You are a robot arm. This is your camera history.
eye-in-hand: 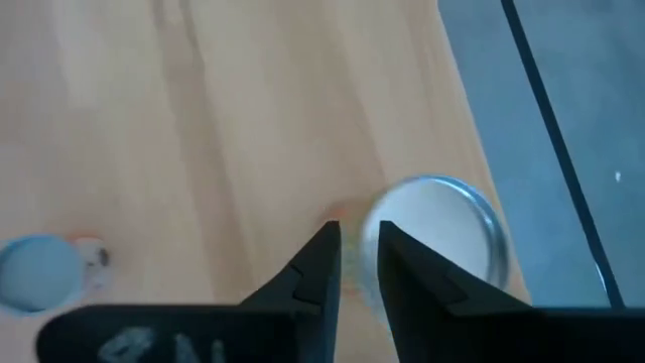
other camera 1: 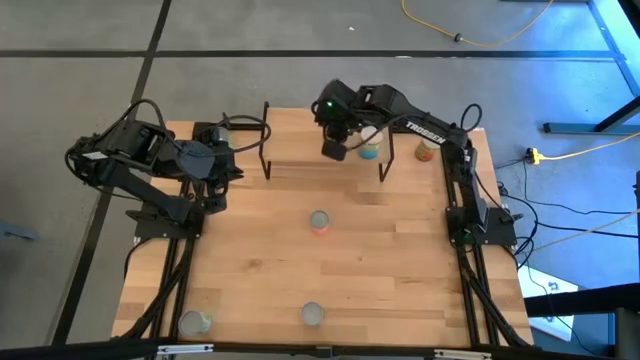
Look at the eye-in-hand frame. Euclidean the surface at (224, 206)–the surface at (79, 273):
137mm
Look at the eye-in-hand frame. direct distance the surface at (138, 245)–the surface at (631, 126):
2125mm
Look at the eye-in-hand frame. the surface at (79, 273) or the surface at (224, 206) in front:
the surface at (79, 273)
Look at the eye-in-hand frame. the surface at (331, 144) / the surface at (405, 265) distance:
161mm
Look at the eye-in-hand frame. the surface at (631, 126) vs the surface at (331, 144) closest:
the surface at (331, 144)
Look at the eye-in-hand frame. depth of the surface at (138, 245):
326mm
